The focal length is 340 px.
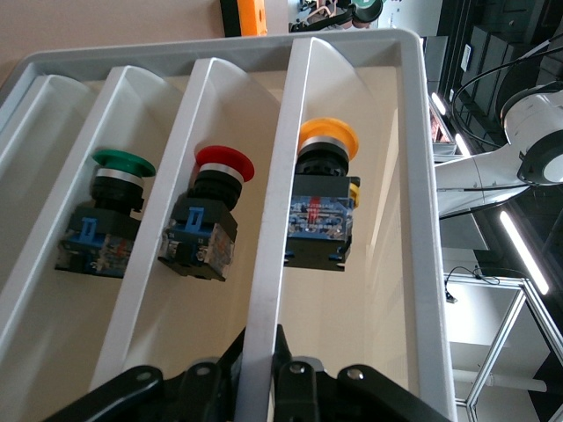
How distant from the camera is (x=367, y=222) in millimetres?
326

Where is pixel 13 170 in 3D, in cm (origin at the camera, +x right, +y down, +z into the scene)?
(-18.3, -3.0, 22.9)

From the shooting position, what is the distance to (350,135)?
0.190 m

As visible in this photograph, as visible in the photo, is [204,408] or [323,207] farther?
[323,207]

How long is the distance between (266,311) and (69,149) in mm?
220

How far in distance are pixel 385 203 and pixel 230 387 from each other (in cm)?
18.7

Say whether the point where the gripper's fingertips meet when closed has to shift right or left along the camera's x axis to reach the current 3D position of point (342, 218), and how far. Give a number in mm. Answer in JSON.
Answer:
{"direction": "right", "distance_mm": 38}

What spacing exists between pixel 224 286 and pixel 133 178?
9.4 centimetres

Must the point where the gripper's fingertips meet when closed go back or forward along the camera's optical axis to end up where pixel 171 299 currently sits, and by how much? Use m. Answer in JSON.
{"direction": "forward", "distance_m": 0.027}

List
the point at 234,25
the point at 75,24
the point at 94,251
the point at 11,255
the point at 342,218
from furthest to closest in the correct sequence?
1. the point at 234,25
2. the point at 75,24
3. the point at 11,255
4. the point at 94,251
5. the point at 342,218

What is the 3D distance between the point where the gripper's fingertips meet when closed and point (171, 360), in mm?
62

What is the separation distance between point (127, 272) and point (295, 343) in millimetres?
228

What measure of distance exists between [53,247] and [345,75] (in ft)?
0.670

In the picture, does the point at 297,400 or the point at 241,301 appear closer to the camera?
the point at 297,400

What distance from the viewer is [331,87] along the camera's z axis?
22.2 centimetres

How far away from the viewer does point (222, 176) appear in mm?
205

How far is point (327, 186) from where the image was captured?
17.0cm

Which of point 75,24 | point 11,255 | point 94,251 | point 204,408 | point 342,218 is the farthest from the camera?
point 75,24

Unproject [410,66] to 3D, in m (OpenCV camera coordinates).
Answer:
(0.073, -0.086, 0.197)

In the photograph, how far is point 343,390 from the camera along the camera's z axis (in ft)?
0.353

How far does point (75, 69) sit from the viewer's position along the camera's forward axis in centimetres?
25.2

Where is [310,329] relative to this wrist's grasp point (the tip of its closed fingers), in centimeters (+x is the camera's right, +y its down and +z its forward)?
(3.8, 5.6, 18.9)

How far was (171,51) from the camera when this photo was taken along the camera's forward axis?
0.771ft

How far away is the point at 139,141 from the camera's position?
0.258 metres

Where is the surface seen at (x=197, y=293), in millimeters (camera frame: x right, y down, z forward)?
(-54, 49, 214)

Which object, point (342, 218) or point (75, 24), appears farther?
point (75, 24)

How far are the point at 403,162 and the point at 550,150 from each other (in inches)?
20.35
